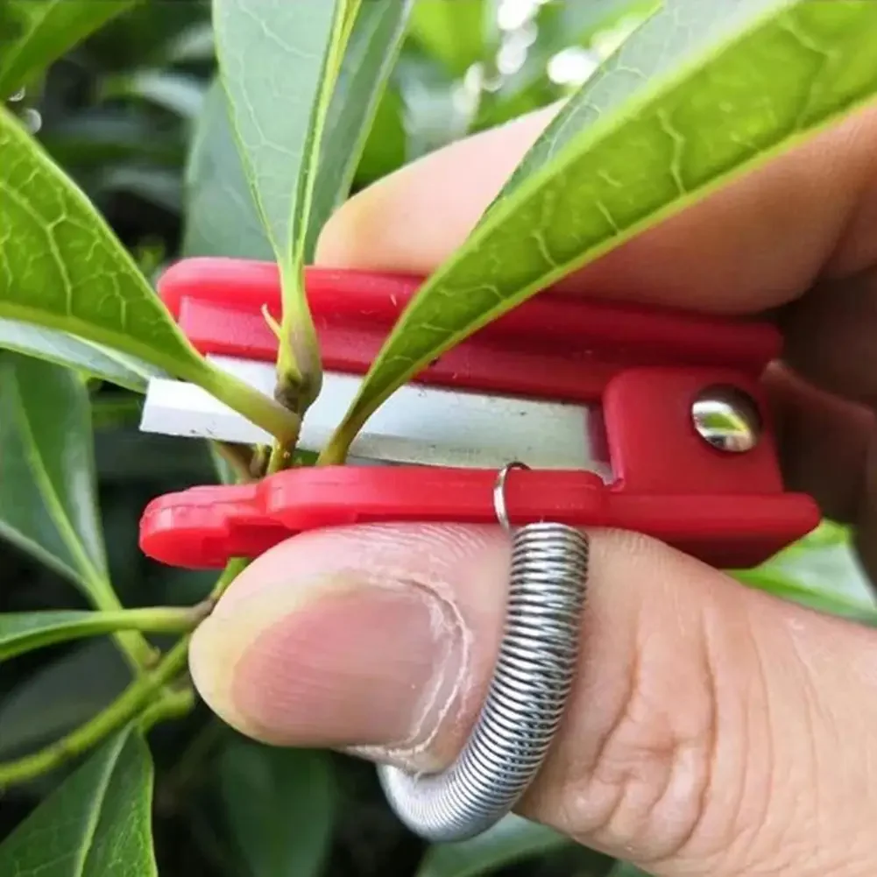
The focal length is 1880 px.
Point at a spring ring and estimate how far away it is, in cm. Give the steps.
Pixel: (510, 690)
Edges: (449, 840), (570, 527)
Apparent size = sqrt((570 - 449)^2 + (840 - 527)^2) = 336 px
Actual size ≈ 2.5 cm
Distance = focal length * actual size / apparent size = 1880 * 2.5 / 336 = 14.0 cm
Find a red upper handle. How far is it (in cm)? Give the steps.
Pixel: (498, 358)
Edges: (193, 343), (772, 437)
Apparent size = sqrt((772 - 193)^2 + (437 - 343)^2) = 587 px
Actual size ≈ 4.8 cm
Distance = focal length * actual size / apparent size = 1880 * 4.8 / 587 = 15.4 cm
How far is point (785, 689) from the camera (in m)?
0.152
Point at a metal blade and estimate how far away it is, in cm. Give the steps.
Pixel: (392, 422)
Edges: (147, 401), (590, 441)
Apparent size = sqrt((590 - 147)^2 + (441 - 401)^2) = 445 px
Actual size ≈ 3.7 cm
Distance = focal length * actual size / apparent size = 1880 * 3.7 / 445 = 15.6 cm
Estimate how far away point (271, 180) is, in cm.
15.0
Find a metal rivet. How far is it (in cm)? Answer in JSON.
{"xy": [727, 418], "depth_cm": 15.9}
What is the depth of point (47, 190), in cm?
12.5
